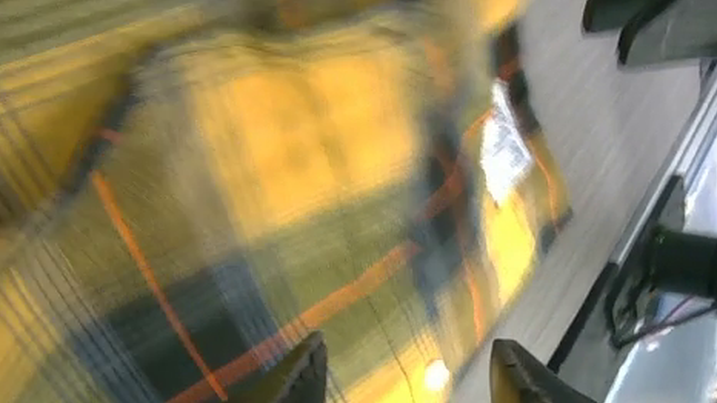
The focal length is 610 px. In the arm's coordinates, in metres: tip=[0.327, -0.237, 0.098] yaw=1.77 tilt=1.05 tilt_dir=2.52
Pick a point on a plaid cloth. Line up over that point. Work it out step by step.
Plaid cloth: pixel (166, 140)
Where the gripper would land: (251, 299)
Offset right in the image: about -0.027 m
Offset up in the image: about 0.048 m
Image right, in the arm's axes = (cos(yaw), sin(yaw)) = (cos(1.77), sin(1.77)) = (-0.198, 0.980)
Image up, in the arm's axes = (-sin(yaw), cos(yaw)) = (-0.980, -0.198)
Move = offset right * image right + offset up * image up = -0.027 * (-0.198, 0.980) + 0.048 * (-0.980, -0.198) = (-0.042, -0.036) m
New position = tip + move = (0.327, -0.237) + (-0.042, -0.036) = (0.285, -0.273) m
Length of the move = sqrt((-0.042)^2 + (-0.036)^2) = 0.055 m
Lined up to begin with (within 0.02 m)? 0.055 >= 0.02, so no
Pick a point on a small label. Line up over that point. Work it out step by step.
Small label: pixel (505, 156)
Where the gripper would land: (251, 299)
Offset right in the image: about 0.151 m
Offset up in the image: about 0.037 m
Image right, in the arm's axes = (cos(yaw), sin(yaw)) = (cos(1.77), sin(1.77)) = (-0.198, 0.980)
Image up, in the arm's axes = (-sin(yaw), cos(yaw)) = (-0.980, -0.198)
Move = offset right * image right + offset up * image up = 0.151 * (-0.198, 0.980) + 0.037 * (-0.980, -0.198) = (-0.066, 0.141) m
New position = tip + move = (0.327, -0.237) + (-0.066, 0.141) = (0.261, -0.096) m
Length of the move = sqrt((-0.066)^2 + 0.141^2) = 0.156 m
Lined up to begin with (within 0.02 m)? 0.156 >= 0.02, so no
